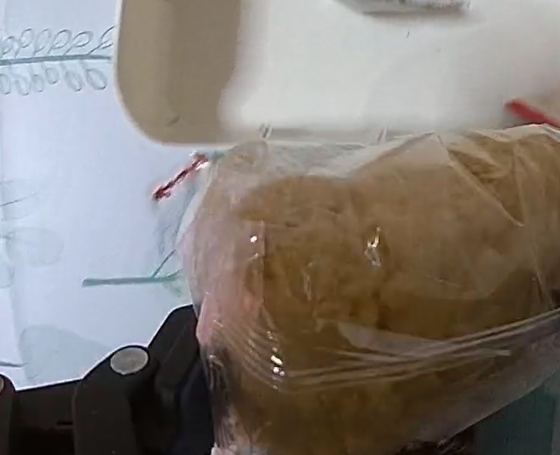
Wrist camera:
Query: Does the spot at pixel (348, 353) sit beyond the 5 cm mark from the camera? Format: JSON
Result: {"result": true}
Query: What is the direct line distance between the spot at pixel (83, 200) and the spot at pixel (153, 104) (cm)? Round it. Format: JSON
Result: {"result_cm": 8}
Query: Find the real distance, not the image one, between the spot at pixel (348, 353) and the spot at pixel (320, 69). Measure in cm. Round it. Format: JSON
Result: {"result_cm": 23}
Query: How much is the distance from the spot at pixel (517, 273) to the spot at pixel (217, 352) (cm)? Round it. Format: JSON
Result: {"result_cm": 6}
Query: Quick one: the spot at pixel (83, 200) nearer the lens than the spot at pixel (217, 352)? Format: JSON
Result: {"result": false}
